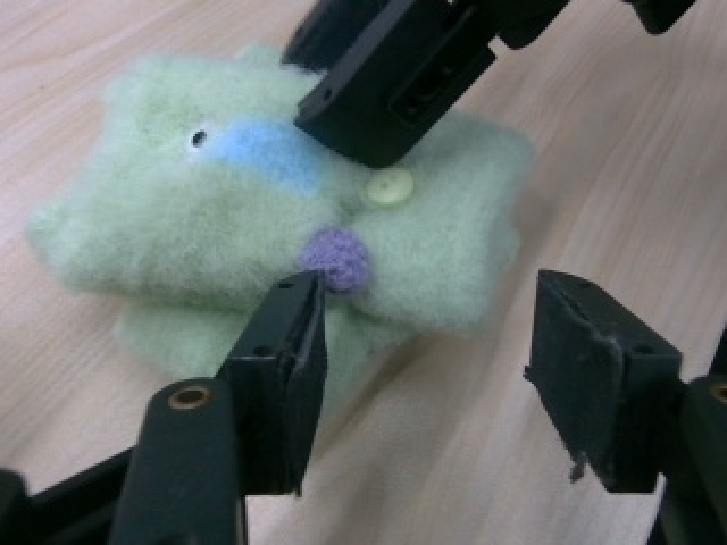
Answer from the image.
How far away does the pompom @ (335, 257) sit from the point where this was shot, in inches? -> 3.7 inches
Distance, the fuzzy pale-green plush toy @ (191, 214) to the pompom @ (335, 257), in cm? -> 2.8 centimetres
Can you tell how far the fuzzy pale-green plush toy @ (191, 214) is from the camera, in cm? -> 9.5 centimetres
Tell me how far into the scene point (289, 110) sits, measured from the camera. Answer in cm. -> 10.2 centimetres
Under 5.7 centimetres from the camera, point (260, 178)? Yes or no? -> no
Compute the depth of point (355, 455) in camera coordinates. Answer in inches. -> 4.9 inches
